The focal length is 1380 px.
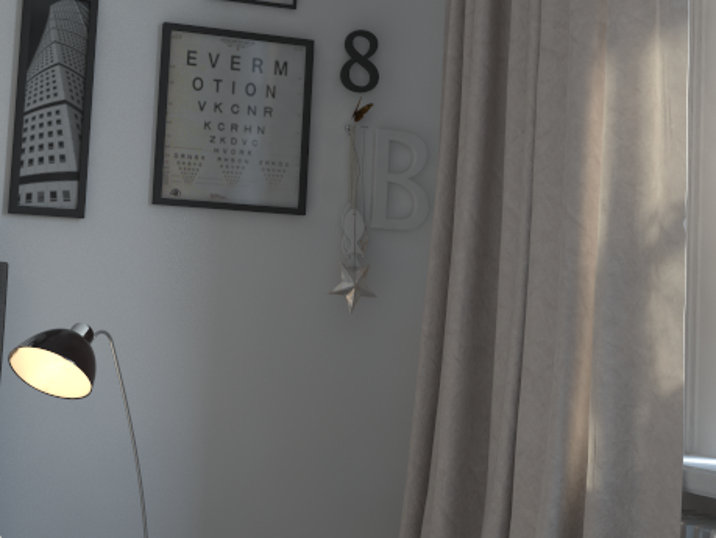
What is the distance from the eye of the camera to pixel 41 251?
3.00 meters

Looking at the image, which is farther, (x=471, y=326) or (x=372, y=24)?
(x=372, y=24)

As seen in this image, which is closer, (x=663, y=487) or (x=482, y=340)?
(x=663, y=487)

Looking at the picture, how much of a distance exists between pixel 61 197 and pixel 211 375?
0.53 metres

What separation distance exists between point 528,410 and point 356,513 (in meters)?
0.78

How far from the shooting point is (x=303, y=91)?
323cm

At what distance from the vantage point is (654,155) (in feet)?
7.90

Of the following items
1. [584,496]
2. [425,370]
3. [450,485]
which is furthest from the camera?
[425,370]

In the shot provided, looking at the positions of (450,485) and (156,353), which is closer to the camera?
(450,485)

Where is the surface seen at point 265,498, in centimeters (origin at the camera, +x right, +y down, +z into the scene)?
(-21, 52, 319)

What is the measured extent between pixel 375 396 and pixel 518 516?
0.73m

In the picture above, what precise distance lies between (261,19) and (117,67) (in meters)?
0.37

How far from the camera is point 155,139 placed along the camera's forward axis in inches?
122

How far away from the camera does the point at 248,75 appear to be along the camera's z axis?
3176 millimetres

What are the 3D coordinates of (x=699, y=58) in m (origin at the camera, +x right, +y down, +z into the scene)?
(0.64, -0.40, 2.62)

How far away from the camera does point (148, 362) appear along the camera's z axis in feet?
10.1

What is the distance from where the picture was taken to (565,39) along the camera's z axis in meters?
2.64

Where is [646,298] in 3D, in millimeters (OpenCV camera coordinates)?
(494, 49, 2404)

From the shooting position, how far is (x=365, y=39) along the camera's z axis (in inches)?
130

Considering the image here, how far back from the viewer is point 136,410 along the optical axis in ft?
10.1

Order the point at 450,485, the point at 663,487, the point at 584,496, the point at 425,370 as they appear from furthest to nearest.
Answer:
the point at 425,370 > the point at 450,485 > the point at 584,496 > the point at 663,487

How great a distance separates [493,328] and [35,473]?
1031 millimetres

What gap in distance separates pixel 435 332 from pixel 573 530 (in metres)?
0.62
